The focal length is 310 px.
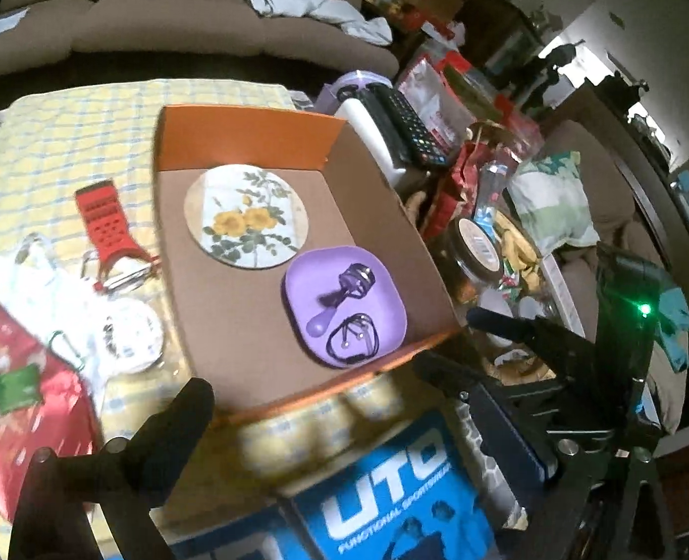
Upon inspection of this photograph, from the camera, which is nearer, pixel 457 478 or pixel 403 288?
pixel 457 478

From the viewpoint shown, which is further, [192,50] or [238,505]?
[192,50]

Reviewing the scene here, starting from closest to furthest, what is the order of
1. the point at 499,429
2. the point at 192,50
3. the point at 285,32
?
the point at 499,429
the point at 192,50
the point at 285,32

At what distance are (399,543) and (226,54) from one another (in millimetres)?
1168

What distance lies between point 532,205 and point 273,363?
1052 mm

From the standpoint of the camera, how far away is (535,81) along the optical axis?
2.048 metres

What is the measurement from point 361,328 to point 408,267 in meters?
0.087

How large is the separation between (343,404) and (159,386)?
0.582 feet

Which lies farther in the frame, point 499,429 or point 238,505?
point 238,505

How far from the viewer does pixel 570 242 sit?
116.8 centimetres

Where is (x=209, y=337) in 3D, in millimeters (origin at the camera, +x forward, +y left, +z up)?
(261, 123, -51)

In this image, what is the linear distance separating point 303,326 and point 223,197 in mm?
174

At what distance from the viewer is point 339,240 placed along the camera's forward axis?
39.9 centimetres

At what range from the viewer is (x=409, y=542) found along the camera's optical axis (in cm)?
18.9

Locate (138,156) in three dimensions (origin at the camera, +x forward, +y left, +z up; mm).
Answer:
(304, 257, 156)

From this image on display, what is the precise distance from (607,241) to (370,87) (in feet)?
4.780

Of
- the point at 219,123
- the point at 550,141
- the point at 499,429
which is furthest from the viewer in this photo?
the point at 550,141

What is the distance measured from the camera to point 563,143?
1.178 meters

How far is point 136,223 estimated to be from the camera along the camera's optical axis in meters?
0.270

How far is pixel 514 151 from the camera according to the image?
506 mm

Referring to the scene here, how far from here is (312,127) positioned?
0.365m

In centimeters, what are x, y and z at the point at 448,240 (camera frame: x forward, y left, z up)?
(35.6, -12.4, 4.7)

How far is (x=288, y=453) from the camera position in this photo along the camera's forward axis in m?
0.245
